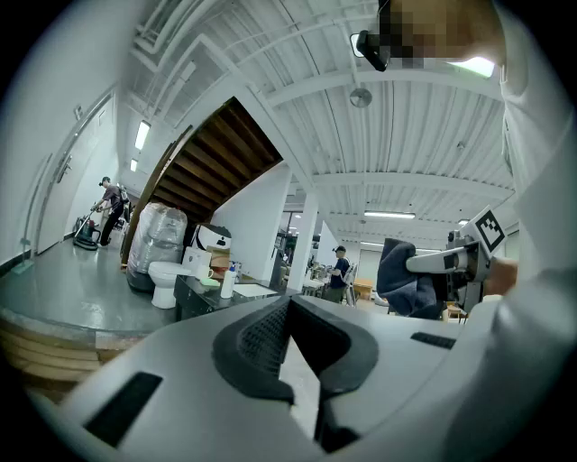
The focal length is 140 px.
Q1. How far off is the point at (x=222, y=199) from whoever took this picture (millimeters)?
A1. 2569 mm.

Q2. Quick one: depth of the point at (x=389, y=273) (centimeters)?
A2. That's 18.4 cm.

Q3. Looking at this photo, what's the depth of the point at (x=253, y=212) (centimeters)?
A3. It's 226.6 cm away.

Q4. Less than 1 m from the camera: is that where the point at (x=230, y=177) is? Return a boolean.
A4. false

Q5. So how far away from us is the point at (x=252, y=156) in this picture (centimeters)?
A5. Estimated at 204.0 cm.

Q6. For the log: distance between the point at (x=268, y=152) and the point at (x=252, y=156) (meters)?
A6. Straight line: 0.263 m.

